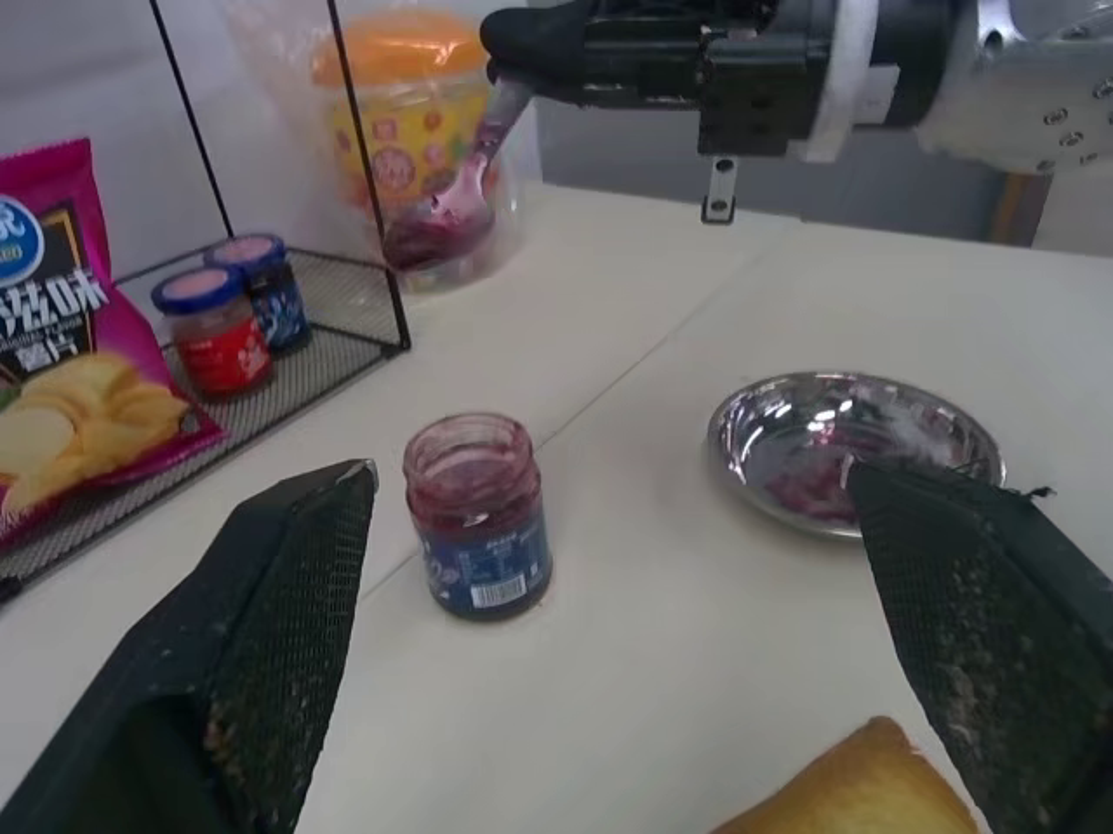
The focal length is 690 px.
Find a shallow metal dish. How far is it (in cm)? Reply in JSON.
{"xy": [786, 435], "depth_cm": 38.3}
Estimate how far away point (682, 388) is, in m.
0.454
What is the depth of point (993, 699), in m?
0.070
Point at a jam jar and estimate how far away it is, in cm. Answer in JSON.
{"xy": [473, 478], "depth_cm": 27.0}
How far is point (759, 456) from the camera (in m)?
0.373
